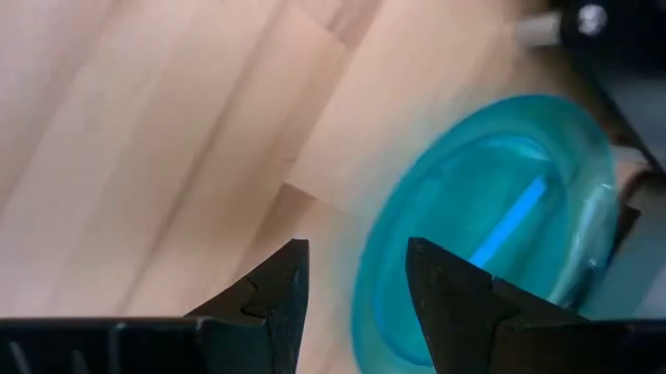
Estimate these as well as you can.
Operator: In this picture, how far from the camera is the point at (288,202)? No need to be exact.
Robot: about 11cm
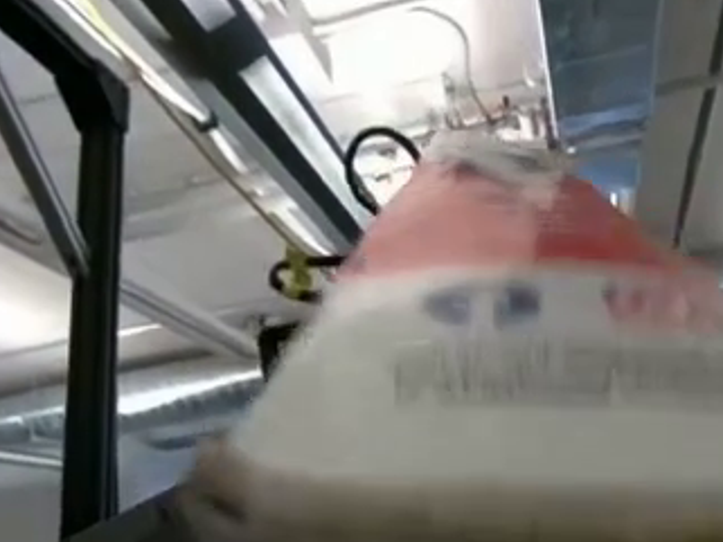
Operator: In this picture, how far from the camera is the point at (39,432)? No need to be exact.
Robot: about 504cm
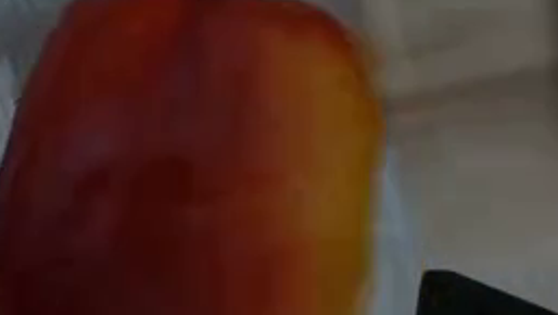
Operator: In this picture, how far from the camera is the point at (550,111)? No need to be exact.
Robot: about 18cm
